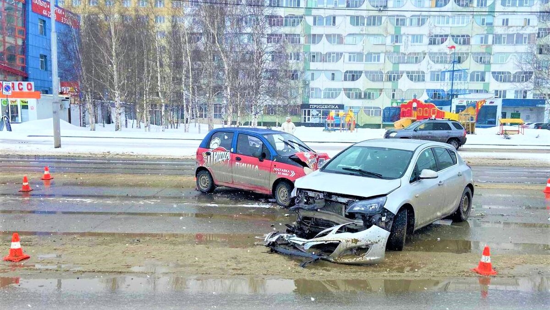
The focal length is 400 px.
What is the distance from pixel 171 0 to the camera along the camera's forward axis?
35219 millimetres

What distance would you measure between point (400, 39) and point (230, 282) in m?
65.4

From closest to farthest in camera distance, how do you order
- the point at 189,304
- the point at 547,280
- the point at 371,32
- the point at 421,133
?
1. the point at 189,304
2. the point at 547,280
3. the point at 421,133
4. the point at 371,32

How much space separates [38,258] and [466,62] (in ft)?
228

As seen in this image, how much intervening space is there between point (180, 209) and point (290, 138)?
125 inches

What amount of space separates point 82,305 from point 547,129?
5942cm

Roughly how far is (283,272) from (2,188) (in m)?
8.84

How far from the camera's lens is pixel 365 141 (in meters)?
7.71

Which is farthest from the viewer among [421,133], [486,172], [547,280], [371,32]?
[371,32]

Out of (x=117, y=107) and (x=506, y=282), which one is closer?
(x=506, y=282)

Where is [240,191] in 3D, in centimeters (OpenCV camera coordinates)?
(-89, 93, 1033)

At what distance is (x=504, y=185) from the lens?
11656 mm

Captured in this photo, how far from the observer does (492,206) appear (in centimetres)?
894

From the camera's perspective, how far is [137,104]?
4300cm

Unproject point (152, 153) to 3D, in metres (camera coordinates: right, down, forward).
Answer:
(-5.89, -0.06, 19.38)

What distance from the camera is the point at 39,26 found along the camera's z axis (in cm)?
5225

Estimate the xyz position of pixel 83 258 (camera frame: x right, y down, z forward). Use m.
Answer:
(-2.54, 1.37, 5.35)

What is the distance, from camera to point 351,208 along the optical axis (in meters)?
5.38

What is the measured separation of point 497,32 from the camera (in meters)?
63.1

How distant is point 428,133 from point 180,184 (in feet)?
55.1

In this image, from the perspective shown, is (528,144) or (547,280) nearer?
(547,280)

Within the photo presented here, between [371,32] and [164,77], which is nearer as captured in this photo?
[164,77]

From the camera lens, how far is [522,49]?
62.9 metres
